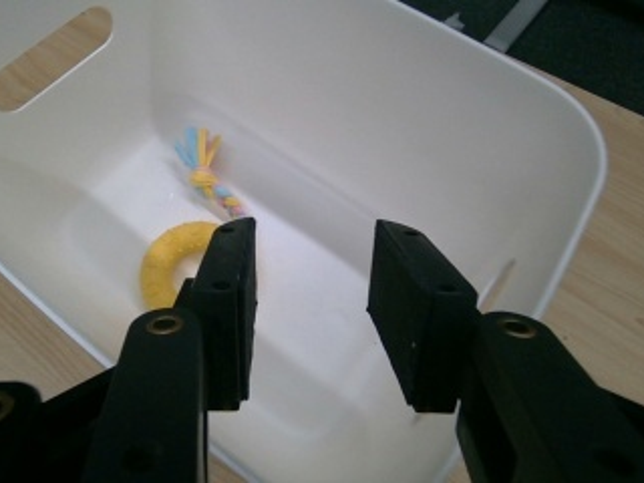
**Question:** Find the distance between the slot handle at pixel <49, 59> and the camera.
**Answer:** around 34.9 cm

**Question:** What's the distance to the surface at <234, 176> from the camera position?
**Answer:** around 31.5 cm

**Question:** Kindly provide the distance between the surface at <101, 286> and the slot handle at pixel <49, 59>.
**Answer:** around 21.8 cm

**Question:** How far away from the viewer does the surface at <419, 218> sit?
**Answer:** around 28.5 cm

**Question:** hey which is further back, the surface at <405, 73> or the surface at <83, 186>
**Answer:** the surface at <83, 186>

